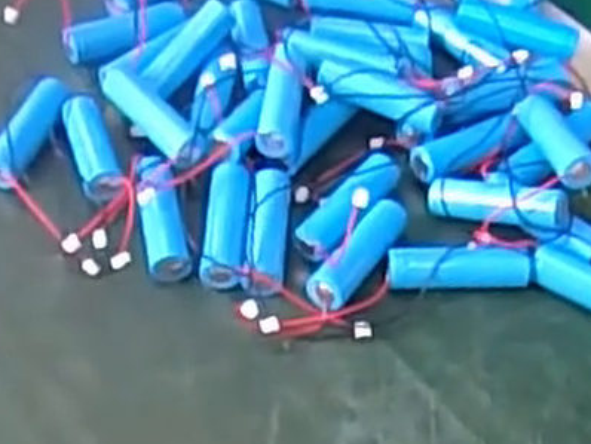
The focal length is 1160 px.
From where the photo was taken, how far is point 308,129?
17.43 inches

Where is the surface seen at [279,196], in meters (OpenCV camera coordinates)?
(-0.005, -0.009, 0.417)

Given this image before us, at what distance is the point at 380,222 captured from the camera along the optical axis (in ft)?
1.333

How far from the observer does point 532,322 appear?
39.3 centimetres

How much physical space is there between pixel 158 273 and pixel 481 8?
17.5 centimetres

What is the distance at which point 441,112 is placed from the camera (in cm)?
43.5

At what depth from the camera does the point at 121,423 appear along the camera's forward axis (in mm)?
361

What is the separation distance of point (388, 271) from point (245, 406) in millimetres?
71

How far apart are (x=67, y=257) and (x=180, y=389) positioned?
0.218ft

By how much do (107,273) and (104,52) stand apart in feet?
0.365

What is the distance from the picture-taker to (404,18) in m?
0.480

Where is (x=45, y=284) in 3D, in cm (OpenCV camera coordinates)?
(-8.4, 2.1, 39.5)

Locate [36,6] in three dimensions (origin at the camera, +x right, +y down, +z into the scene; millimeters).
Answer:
(-102, -85, 466)

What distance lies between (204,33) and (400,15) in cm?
8.4

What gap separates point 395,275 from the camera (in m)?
0.398

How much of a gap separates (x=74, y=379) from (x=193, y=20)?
15.6 cm

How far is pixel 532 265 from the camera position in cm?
39.9

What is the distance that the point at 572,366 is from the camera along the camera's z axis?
1.254 feet
